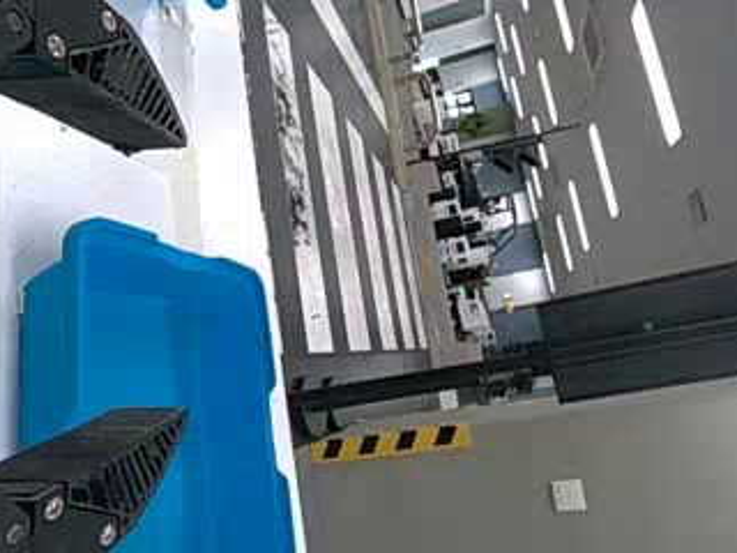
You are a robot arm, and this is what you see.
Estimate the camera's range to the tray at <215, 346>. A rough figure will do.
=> 0.5 metres
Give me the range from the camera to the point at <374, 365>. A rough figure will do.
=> 4.0 metres
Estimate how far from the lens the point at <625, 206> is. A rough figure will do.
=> 5.8 metres
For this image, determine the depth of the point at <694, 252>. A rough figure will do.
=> 4.3 metres
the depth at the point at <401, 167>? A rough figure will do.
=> 7.2 metres
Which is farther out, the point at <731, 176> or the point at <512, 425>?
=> The point at <731, 176>
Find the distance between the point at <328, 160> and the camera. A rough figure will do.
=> 3.9 metres
